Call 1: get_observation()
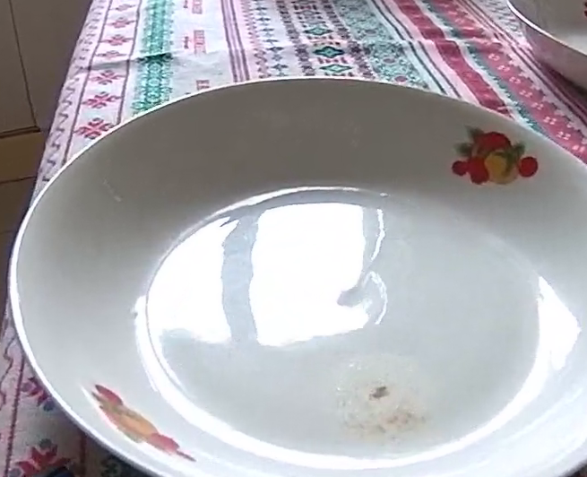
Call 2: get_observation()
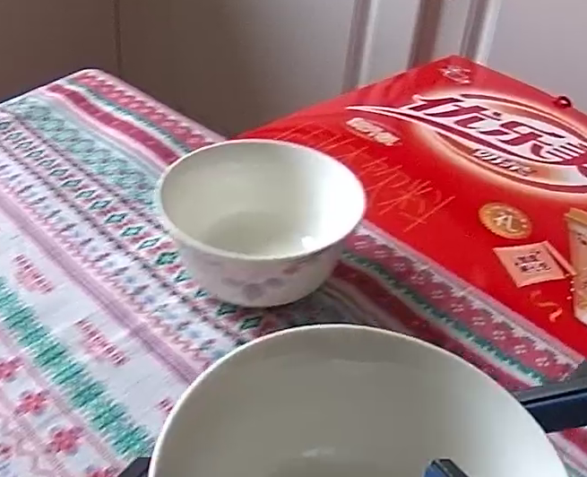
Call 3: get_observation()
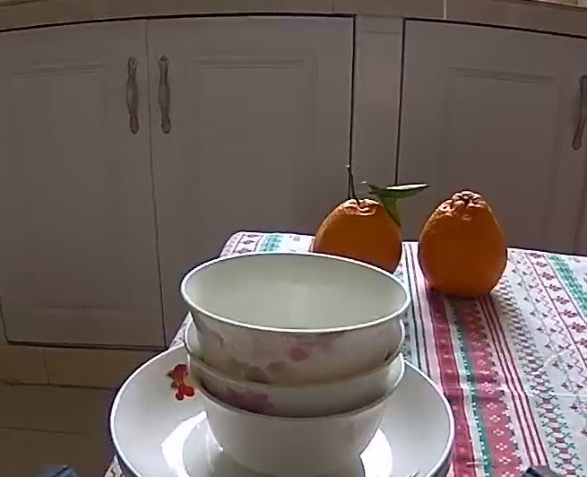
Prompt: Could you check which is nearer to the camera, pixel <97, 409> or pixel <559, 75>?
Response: Pixel <559, 75>.

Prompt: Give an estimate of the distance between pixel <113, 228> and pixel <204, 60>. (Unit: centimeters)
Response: ~38.0 cm.

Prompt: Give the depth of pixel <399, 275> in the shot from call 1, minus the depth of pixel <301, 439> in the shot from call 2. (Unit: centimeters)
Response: 3.3 cm.

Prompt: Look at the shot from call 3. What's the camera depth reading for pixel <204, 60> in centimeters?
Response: ~118.8 cm.

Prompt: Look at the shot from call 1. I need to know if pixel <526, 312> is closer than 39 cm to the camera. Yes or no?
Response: Yes.

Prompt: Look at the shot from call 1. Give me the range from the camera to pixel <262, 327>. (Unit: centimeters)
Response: ~18.9 cm.

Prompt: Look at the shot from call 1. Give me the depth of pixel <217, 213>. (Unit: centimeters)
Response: ~22.7 cm.

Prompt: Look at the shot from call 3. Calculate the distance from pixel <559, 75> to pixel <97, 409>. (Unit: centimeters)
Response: ~116.3 cm.

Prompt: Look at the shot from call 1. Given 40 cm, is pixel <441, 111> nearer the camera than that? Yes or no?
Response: Yes.

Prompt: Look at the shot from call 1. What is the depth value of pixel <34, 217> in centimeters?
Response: ~18.4 cm.

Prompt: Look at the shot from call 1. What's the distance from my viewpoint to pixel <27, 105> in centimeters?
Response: ~118.7 cm.

